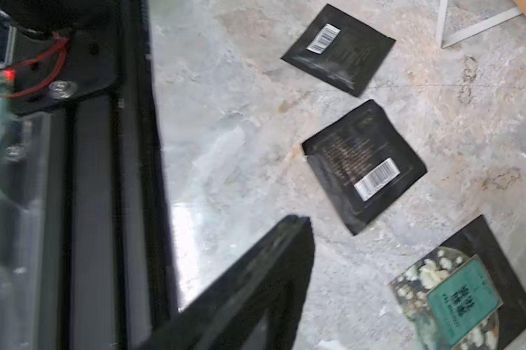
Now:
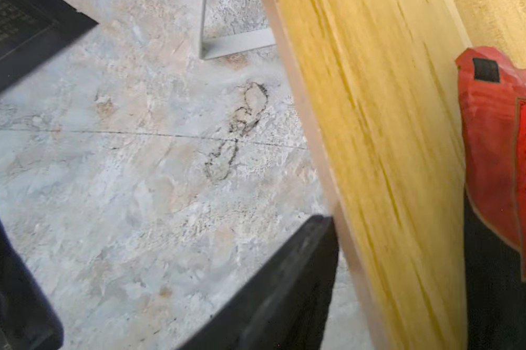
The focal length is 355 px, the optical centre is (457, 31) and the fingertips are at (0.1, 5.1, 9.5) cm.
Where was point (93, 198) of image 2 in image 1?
[419, 113]
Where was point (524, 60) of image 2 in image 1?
out of view
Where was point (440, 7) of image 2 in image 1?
out of view
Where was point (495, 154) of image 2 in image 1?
out of view
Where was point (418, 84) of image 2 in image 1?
out of view
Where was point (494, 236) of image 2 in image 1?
out of view
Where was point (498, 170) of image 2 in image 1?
out of view
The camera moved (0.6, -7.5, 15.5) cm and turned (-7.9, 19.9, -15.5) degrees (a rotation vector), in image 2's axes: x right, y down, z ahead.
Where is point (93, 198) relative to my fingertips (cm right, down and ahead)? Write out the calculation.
Match in image 1: (419, 113)
Lens distortion: small
With the camera's turn undone = (419, 113) rotated by (7.9, -19.9, 15.5) degrees = (271, 37)
Parallax in x = 271 - 93 = 178 px
Pixels from centre = 271 - 457 = -186 px
Depth = (focal length * move right - pixels from centre * move ahead) / parallax = (355 * 0.6 - (-186) * 15.5) / 178 = (213 - (-2883)) / 178 = 3096 / 178 = 17.4 cm
Right of the camera: about -18.0 cm
Down from the camera: about 7.7 cm
From the fingertips = (right, down, depth) - fingertips = (-18.0, 7.7, 17.4) - (0.1, 5.1, 9.5) = (-18.1, 2.6, 7.9) cm
Would closing now pinch that exact spot? no
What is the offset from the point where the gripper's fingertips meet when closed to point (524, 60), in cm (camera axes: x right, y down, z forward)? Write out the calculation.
Match in image 1: out of view, so can't triangulate
Depth by eye: about 13.9 cm
Right of the camera = (x - centre x) * depth / focal length = (524 - 457) * 13.9 / 355 = 2.6 cm
Down from the camera = (y - centre y) * depth / focal length = (60 - 31) * 13.9 / 355 = 1.1 cm
From the fingertips = (right, down, depth) - fingertips = (2.6, 1.1, 13.9) - (0.1, 5.1, 9.5) = (2.5, -4.0, 4.4) cm
Would closing now pinch that exact spot? no
